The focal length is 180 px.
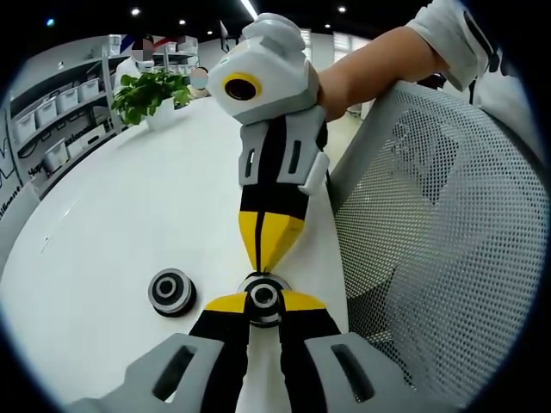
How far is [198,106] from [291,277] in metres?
1.256

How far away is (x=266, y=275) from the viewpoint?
138 mm

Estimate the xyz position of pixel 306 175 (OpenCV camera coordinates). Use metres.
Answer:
(0.024, -0.023, 0.118)

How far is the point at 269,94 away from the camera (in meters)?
0.107

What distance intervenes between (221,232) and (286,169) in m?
0.107

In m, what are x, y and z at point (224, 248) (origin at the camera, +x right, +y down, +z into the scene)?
(-0.048, 0.039, 0.178)

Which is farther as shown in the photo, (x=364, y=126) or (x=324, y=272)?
(x=364, y=126)

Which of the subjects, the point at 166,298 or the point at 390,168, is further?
the point at 390,168

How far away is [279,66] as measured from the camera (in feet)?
0.283

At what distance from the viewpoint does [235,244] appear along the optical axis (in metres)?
0.181

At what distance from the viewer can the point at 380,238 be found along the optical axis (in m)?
0.168

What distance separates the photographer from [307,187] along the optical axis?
0.391ft

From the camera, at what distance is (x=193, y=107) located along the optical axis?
3.357 ft

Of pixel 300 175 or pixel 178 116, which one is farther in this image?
pixel 178 116

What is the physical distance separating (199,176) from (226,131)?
246 mm

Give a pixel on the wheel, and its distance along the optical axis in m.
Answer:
[263, 297], 0.123 m

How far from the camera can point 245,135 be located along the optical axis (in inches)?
6.09

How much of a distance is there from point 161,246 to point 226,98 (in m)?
0.167
